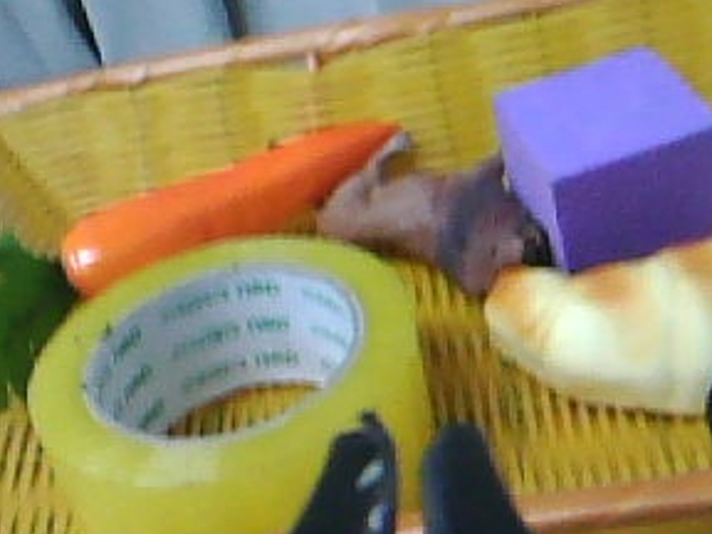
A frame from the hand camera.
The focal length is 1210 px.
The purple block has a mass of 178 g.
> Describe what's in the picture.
A woven basket holds a roll of yellow tape, an orange carrot, a purple block, a brownish toy-like object and a bread-like item, with dark gripper fingers at the bottom edge.
> Report the depth value at the point at [213, 206]. Roughly is fine. Write numbers in words.
Forty-five centimetres.
> Tell me how far into the scene the point at [48, 290] sits, measured from the camera. Roughly is fine. Write numbers in words.
Forty-three centimetres.
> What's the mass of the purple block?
178 g
> Range to the purple foam block seen at [606, 156]? Roughly is fine. Write numbers in words.
Thirty-seven centimetres.
> What is the distance between the camera and the point at [30, 122]? Roughly is fine. Write numbers in words.
Fifty-one centimetres.
